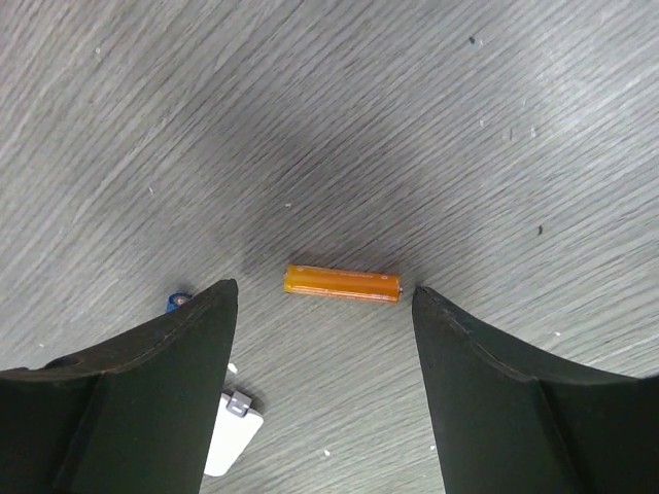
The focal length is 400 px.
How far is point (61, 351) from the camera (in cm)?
18.9
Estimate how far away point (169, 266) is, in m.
0.162
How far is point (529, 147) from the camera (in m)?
0.126
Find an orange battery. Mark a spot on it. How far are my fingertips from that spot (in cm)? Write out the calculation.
Where the fingertips would meet: at (323, 295), depth ≈ 14.9 cm
Orange battery: at (307, 280), depth ≈ 14.6 cm
Forward = object depth − fingertip depth = 14.6 − 14.9 = -0.3 cm
Right of the fingertips ≈ -0.6 cm
Down from the fingertips ≈ -0.6 cm
Distance = √(forward² + right² + down²) = √((-0.3)² + (-0.6)² + (-0.6)²) = 0.9 cm
